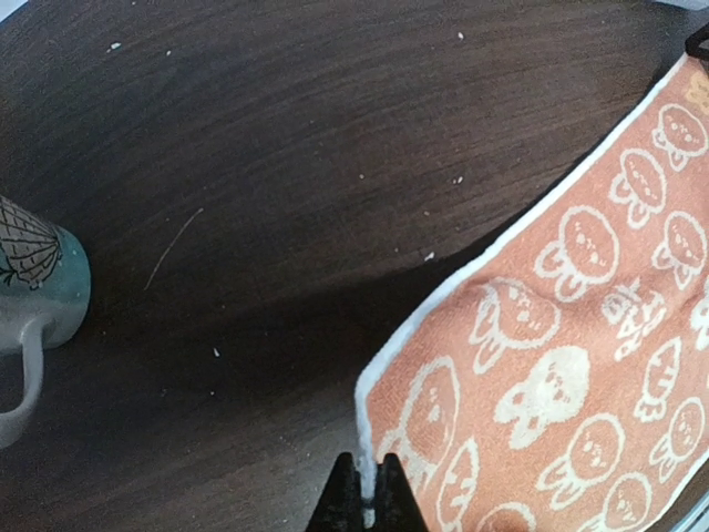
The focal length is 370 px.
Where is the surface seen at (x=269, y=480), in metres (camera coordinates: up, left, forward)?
(-0.107, 0.049, 0.172)

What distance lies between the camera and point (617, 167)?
0.205 meters

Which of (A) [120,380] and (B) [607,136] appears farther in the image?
(B) [607,136]

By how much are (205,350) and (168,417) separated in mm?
44

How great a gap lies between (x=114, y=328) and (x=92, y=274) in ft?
0.118

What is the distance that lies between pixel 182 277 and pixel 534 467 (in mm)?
219

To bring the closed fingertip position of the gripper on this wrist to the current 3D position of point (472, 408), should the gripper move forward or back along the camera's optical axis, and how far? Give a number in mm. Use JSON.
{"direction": "forward", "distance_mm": 82}

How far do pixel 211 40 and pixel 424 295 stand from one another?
21.5 cm

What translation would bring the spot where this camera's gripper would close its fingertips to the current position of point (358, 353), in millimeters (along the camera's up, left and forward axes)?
(15, 4, 91)

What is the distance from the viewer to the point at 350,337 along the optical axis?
0.185 metres

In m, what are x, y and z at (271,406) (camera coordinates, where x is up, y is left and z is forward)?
(-0.065, 0.046, 0.178)

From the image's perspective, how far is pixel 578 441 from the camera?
0.582 feet

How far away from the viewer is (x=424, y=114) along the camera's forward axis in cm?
20.3

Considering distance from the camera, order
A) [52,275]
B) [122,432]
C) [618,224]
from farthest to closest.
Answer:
1. [618,224]
2. [122,432]
3. [52,275]

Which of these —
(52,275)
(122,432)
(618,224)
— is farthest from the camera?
(618,224)

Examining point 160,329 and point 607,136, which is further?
point 607,136

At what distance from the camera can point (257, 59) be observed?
0.202 m

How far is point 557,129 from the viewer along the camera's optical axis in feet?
0.686

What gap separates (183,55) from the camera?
199 millimetres

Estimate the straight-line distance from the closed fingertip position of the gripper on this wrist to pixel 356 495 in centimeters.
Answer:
2.1

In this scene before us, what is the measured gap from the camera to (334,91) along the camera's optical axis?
0.201m

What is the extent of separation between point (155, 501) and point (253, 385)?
3.88 inches

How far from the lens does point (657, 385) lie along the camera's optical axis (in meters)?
0.183

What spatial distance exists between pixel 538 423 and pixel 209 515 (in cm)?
18.9

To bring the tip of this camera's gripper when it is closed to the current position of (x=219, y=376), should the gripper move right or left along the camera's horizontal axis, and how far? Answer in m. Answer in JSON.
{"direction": "left", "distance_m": 0.075}

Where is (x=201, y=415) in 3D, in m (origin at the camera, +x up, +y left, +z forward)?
(-0.072, 0.085, 0.174)

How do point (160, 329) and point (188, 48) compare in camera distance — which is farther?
point (188, 48)
